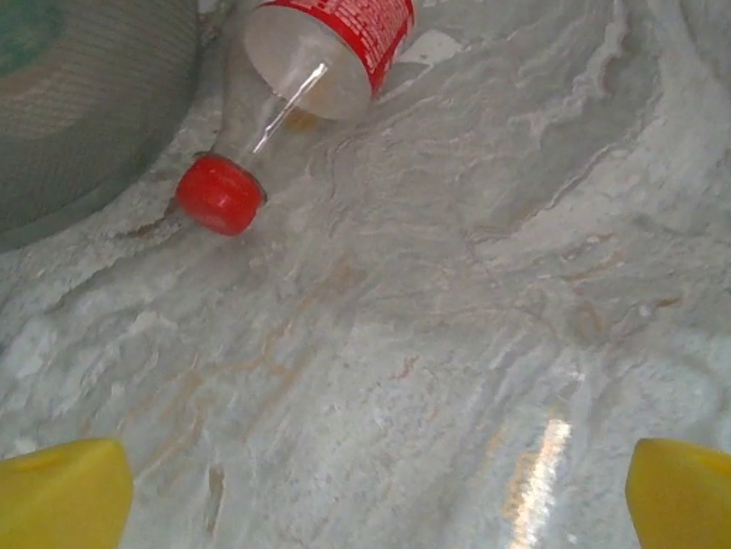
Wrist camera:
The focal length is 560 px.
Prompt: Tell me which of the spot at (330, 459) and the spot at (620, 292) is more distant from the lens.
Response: The spot at (620, 292).

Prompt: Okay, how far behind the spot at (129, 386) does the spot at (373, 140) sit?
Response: 0.051 m.

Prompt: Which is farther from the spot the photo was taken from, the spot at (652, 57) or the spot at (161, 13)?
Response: The spot at (652, 57).

